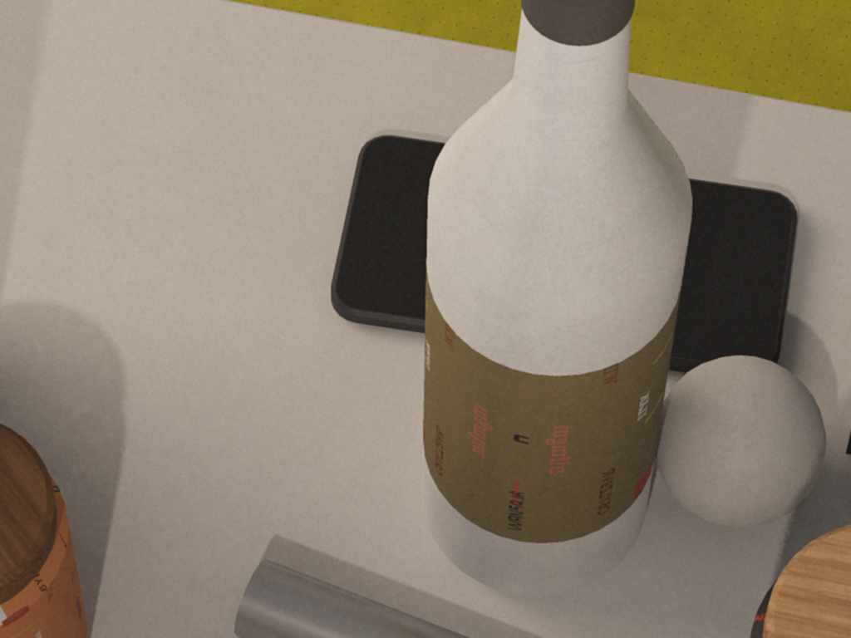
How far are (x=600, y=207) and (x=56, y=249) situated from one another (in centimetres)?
30.4

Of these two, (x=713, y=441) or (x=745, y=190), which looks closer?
(x=713, y=441)

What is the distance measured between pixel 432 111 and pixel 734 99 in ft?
0.359

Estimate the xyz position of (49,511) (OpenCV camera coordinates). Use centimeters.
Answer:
(-11.3, 5.8, 97.6)

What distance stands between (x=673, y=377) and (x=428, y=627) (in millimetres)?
138

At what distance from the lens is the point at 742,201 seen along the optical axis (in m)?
1.143

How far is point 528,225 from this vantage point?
2.946 feet

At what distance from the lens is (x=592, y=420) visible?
3.190ft

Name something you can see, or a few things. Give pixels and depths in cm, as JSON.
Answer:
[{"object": "bottle", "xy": [550, 310], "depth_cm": 91.3}]

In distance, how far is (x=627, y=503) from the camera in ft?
3.417

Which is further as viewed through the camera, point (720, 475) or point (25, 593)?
point (720, 475)

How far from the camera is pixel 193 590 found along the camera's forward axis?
107.4 cm

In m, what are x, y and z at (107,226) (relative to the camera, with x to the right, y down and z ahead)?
(-0.112, -0.033, 1.145)

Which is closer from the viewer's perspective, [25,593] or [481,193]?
[481,193]

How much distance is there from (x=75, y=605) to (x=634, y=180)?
0.247m

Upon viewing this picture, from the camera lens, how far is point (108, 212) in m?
1.148

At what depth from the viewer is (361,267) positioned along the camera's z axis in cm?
112.8

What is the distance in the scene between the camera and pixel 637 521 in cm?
106.7
